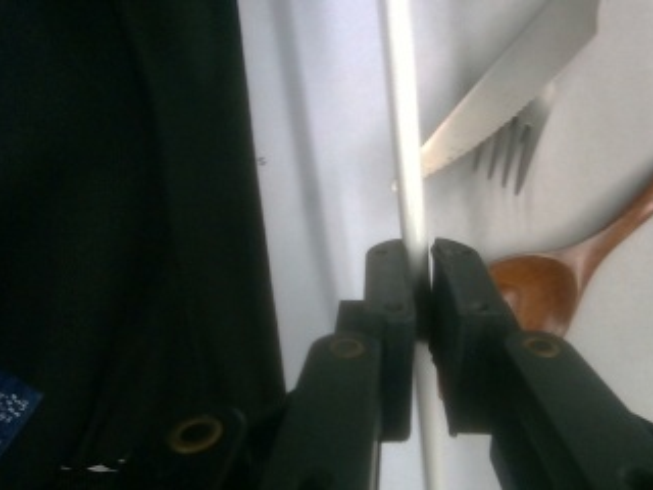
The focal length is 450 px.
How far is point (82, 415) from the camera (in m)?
0.195
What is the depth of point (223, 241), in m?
0.190
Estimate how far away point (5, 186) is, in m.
0.159
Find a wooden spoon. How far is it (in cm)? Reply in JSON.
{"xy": [539, 280], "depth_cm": 15.5}
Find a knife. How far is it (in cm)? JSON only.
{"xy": [558, 33], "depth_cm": 15.5}
